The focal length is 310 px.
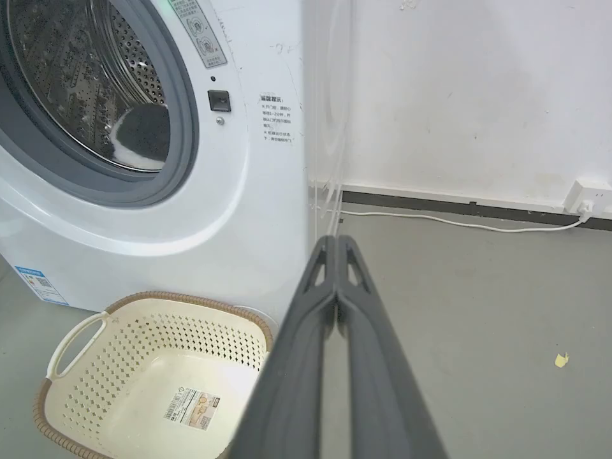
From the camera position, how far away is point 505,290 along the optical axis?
0.716m

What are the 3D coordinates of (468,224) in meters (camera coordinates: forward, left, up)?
(0.884, -0.477, 0.017)

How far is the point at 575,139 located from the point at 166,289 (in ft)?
3.261

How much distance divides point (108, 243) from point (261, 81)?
0.395 m

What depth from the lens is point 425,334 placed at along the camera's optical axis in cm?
64.2

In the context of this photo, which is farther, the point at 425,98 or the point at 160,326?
the point at 425,98

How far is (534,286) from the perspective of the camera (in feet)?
2.352

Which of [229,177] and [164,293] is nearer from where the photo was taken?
[229,177]

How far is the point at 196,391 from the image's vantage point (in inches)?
22.20

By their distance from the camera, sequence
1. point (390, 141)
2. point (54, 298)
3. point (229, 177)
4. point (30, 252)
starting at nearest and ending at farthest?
point (229, 177) < point (30, 252) < point (54, 298) < point (390, 141)

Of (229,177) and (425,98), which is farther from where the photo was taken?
(425,98)

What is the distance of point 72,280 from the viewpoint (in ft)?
2.009

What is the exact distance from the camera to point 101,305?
2.127 ft

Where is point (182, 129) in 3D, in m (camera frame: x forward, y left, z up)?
(0.370, 0.143, 0.117)

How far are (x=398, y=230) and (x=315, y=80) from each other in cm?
64.0

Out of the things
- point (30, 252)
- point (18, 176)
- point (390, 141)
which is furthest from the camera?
point (390, 141)

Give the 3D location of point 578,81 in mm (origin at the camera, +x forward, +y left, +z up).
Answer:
(650, -625, 341)

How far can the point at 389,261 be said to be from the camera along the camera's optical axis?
802 mm

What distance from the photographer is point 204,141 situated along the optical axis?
14.80 inches

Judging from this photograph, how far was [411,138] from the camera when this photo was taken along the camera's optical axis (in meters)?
0.812

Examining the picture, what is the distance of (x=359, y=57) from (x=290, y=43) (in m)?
0.535

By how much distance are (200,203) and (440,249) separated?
0.646 metres

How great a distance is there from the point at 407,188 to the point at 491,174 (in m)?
0.230
